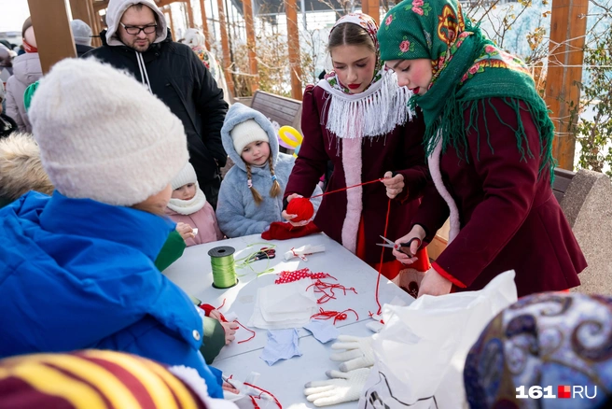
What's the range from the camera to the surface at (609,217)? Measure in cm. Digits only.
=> 229.2
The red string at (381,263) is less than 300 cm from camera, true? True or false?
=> true
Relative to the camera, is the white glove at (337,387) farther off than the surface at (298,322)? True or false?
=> false
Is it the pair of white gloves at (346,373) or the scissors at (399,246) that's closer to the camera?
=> pair of white gloves
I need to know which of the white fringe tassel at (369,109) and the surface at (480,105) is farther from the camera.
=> white fringe tassel at (369,109)
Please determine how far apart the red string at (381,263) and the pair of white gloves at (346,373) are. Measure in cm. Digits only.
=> 55.7
